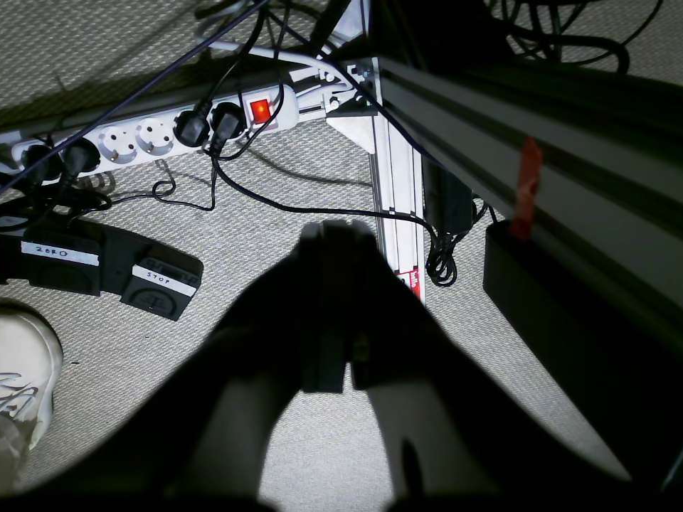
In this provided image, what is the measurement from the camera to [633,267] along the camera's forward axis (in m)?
0.158

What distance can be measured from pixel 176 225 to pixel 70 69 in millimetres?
237

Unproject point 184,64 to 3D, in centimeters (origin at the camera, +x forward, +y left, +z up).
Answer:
(47.7, 19.6, 23.9)

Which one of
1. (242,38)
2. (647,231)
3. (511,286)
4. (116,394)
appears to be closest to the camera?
(647,231)

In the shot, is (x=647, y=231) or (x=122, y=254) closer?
(x=647, y=231)

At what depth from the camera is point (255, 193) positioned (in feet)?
1.885

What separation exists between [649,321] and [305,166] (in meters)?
0.473

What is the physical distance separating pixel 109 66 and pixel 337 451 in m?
0.848

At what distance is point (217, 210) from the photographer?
58.2 cm

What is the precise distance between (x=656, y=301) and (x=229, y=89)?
0.453 metres

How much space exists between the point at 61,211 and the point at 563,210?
2.016 feet

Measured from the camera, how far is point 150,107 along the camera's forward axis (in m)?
0.462

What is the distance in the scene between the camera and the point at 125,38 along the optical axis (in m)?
0.474

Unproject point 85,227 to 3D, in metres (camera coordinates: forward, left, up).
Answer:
(0.553, 0.374, 0.041)

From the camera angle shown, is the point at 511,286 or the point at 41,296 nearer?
the point at 511,286

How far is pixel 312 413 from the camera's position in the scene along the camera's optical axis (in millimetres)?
807

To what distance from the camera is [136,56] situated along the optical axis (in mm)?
485

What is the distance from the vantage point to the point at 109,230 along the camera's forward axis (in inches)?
22.14

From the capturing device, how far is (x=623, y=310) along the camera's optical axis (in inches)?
6.48

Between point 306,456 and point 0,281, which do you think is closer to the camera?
point 0,281

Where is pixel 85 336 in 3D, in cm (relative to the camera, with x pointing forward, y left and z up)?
(66.4, 45.1, -14.2)

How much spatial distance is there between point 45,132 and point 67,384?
501mm

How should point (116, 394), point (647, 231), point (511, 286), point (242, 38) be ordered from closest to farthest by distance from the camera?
point (647, 231)
point (511, 286)
point (242, 38)
point (116, 394)
